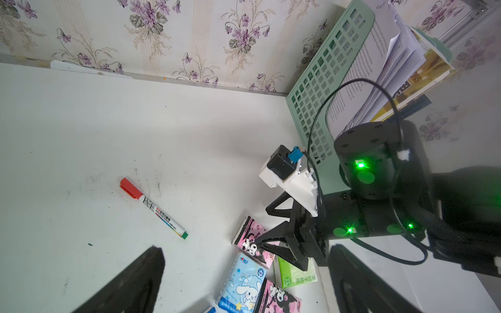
lateral correction for the marker pen	15.9 cm to the left
the marker pen forward offset from the jaw tips along the gripper's pointing direction	16.4 cm
